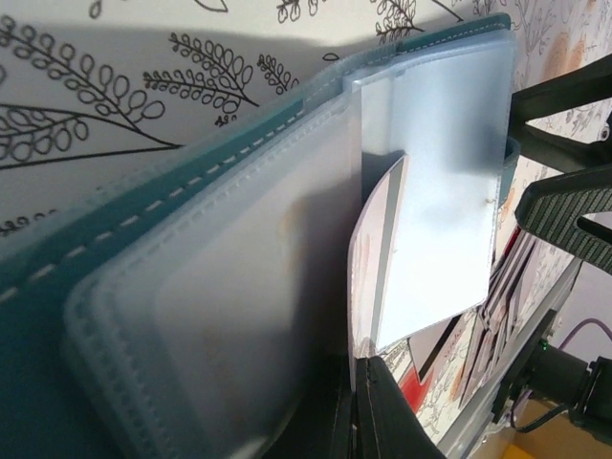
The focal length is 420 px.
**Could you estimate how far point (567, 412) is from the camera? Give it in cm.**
45.7 cm.

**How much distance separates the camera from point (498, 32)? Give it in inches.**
4.5 in.

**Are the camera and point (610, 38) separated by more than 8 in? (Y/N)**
Y.

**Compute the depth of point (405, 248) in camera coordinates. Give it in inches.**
5.0 in.

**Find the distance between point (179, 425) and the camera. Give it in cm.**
7.4 cm.

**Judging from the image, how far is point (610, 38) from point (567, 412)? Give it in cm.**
41.0 cm.

